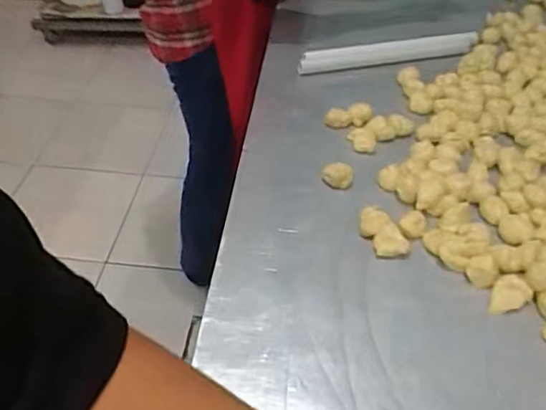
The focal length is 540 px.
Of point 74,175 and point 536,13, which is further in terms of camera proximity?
point 74,175

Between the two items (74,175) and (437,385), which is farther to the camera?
(74,175)

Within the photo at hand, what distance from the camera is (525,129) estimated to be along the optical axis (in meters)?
0.663

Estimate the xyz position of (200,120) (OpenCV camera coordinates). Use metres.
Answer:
(-0.152, -0.177, 1.146)

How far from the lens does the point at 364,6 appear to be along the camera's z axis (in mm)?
936

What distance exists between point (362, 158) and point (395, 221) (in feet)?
0.375

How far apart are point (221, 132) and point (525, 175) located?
0.695 meters

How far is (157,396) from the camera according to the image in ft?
0.874

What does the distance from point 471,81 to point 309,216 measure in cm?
32.8

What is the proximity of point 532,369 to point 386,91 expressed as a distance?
436mm

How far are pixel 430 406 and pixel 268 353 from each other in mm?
136

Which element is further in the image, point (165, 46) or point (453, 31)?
point (165, 46)

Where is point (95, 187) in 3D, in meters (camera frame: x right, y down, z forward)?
(-0.603, -0.060, 1.853)

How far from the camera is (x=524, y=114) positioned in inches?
26.88

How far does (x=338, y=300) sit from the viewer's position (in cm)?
50.0

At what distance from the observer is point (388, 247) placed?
54.0cm

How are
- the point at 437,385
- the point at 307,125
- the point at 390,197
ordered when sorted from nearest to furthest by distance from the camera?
the point at 437,385, the point at 390,197, the point at 307,125

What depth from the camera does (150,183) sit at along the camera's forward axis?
1.801 meters

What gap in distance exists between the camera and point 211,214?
1.321m

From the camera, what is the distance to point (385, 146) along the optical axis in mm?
659

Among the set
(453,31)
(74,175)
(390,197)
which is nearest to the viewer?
(390,197)

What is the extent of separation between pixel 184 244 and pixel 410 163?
0.871 metres

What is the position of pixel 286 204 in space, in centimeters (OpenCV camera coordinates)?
(1.4, 0.0, 59.2)
